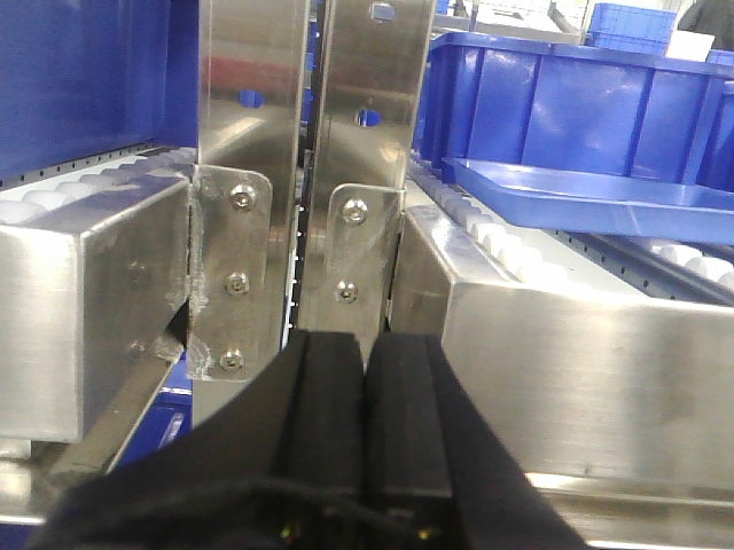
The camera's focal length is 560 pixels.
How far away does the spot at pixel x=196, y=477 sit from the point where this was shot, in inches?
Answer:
I'd estimate 2.5 inches.
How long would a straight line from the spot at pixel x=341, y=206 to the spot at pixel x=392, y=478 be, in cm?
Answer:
Just about 21.9 centimeters.
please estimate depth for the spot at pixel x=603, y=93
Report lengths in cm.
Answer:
Maybe 68.8 centimeters.
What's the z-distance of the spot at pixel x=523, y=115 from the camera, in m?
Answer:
Around 0.686 meters.
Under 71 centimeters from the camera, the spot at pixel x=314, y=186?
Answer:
Yes.
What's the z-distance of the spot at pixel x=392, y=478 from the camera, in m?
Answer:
Close to 0.069 meters.
